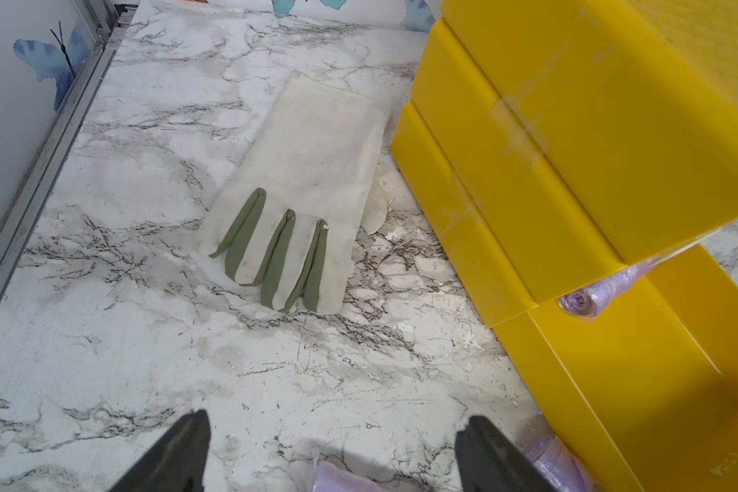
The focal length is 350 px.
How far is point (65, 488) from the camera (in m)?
0.25
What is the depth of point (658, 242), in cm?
16.2
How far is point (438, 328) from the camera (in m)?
0.31
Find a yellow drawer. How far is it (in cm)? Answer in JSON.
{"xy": [559, 251], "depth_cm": 21.2}
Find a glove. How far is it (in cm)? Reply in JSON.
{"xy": [282, 219], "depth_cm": 33.5}
